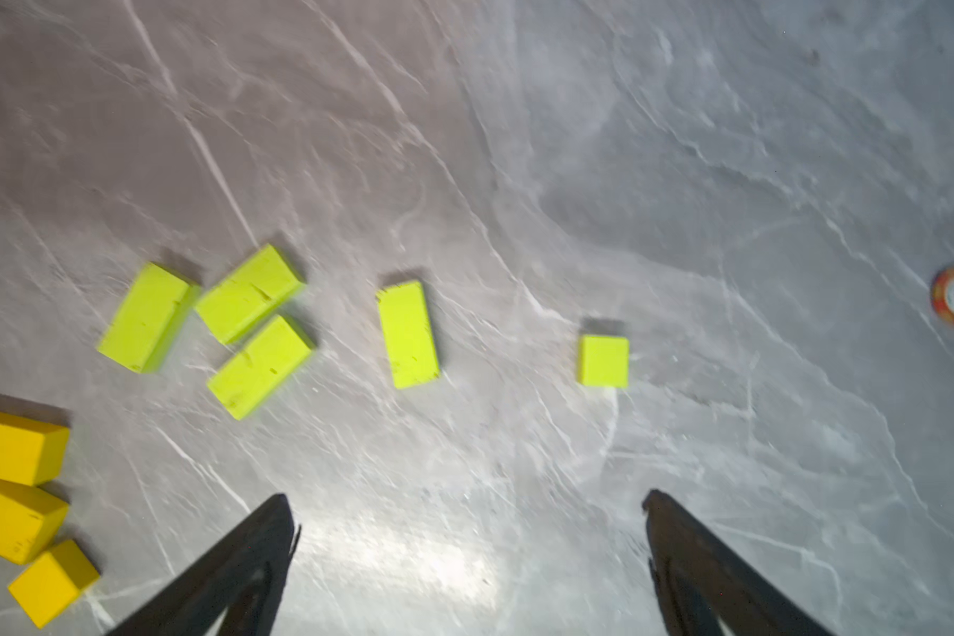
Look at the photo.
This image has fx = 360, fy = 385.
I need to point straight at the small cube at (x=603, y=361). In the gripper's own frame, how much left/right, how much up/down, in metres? 0.085 metres right / 0.043 metres down
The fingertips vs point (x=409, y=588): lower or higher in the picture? higher
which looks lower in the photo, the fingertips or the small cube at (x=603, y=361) the fingertips
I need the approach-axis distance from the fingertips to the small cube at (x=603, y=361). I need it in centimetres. 13.3 centimetres
